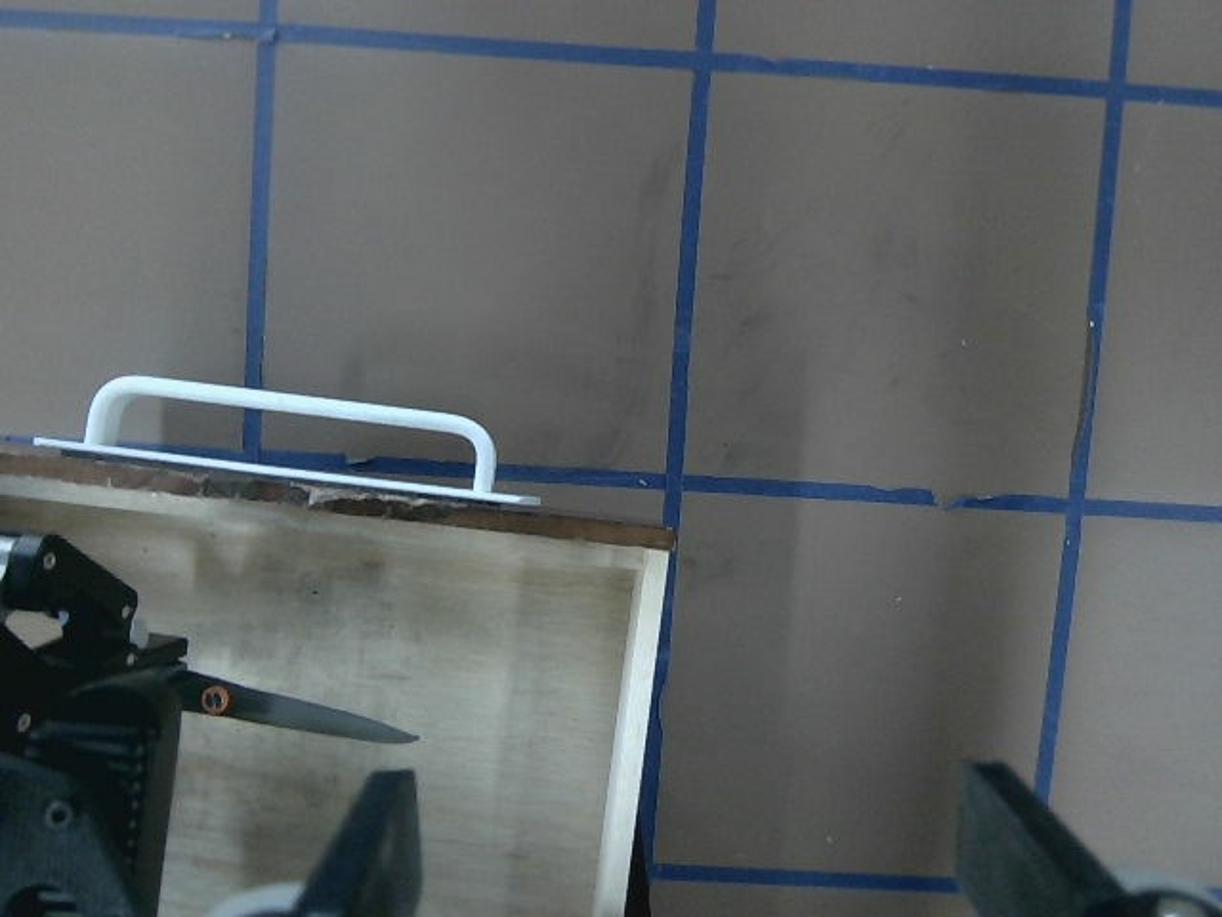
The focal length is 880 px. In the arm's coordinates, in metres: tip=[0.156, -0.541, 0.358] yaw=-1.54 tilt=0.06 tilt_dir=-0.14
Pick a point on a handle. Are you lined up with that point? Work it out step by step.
Handle: at (111, 400)
Spot straight below the gripper: (642, 591)
Error right in the image ≈ -0.215 m
Error up in the image ≈ 0.079 m
Image right, in the arm's axes = (cos(yaw), sin(yaw)) = (cos(-1.54), sin(-1.54)) = (0.031, -1.000)
Image up, in the arm's axes = (-sin(yaw), cos(yaw)) = (1.000, 0.031)
Move = error right × image right + error up × image up = -0.215 × (0.031, -1.000) + 0.079 × (1.000, 0.031) = (0.072, 0.217) m
Goal = tip + move = (0.156, -0.541) + (0.072, 0.217) = (0.228, -0.324) m
Distance to move = √(0.072² + 0.217²) = 0.229 m
Lined up (within 0.02 m)? 0.229 ≥ 0.02, so no
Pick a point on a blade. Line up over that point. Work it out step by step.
Blade: at (205, 696)
Spot straight below the gripper: (642, 591)
Error right in the image ≈ -0.171 m
Error up in the image ≈ -0.037 m
Image right, in the arm's axes = (cos(yaw), sin(yaw)) = (cos(-1.54), sin(-1.54)) = (0.031, -1.000)
Image up, in the arm's axes = (-sin(yaw), cos(yaw)) = (1.000, 0.031)
Move = error right × image right + error up × image up = -0.171 × (0.031, -1.000) + (-0.037) × (1.000, 0.031) = (-0.042, 0.170) m
Goal = tip + move = (0.156, -0.541) + (-0.042, 0.170) = (0.114, -0.371) m
Distance to move = √((-0.042)² + 0.170²) = 0.175 m
Lined up before the move (within 0.02 m)? 0.175 ≥ 0.02, so no
